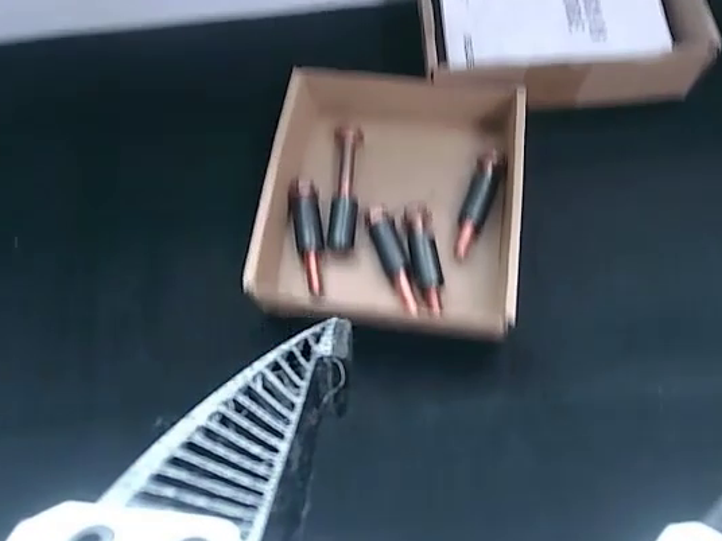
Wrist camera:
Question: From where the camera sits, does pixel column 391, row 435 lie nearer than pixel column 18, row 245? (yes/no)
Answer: Yes.

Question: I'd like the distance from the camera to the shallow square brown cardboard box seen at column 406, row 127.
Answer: Approx. 44.1 cm.

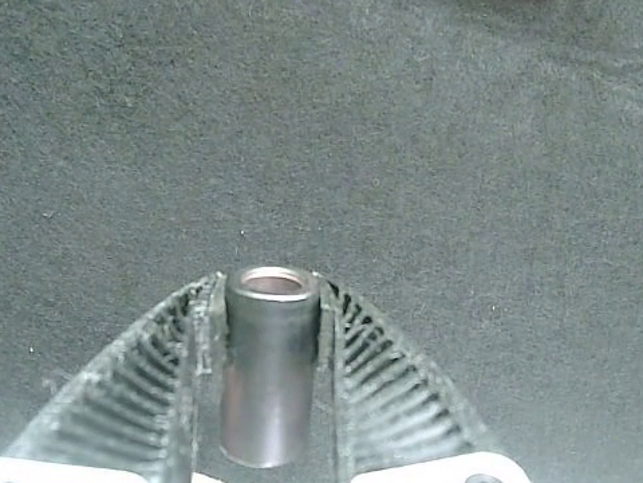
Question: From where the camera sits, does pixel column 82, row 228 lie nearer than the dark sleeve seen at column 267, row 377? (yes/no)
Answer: No.

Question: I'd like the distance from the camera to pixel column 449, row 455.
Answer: Approx. 8.8 cm.

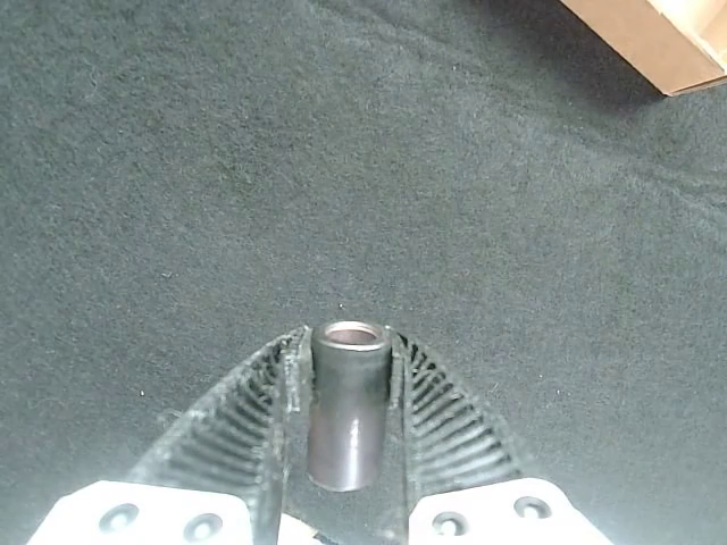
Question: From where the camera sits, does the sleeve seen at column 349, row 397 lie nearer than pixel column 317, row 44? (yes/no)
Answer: Yes.

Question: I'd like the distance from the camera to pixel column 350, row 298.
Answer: Approx. 22.6 cm.

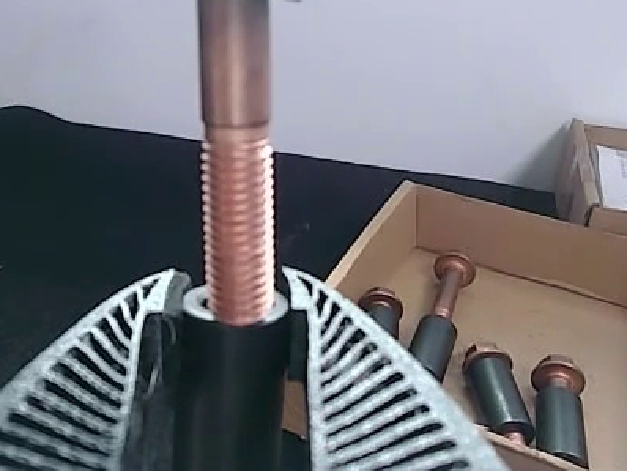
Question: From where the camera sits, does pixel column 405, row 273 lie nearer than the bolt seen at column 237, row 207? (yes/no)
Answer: No.

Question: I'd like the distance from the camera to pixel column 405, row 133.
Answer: Approx. 48.9 cm.

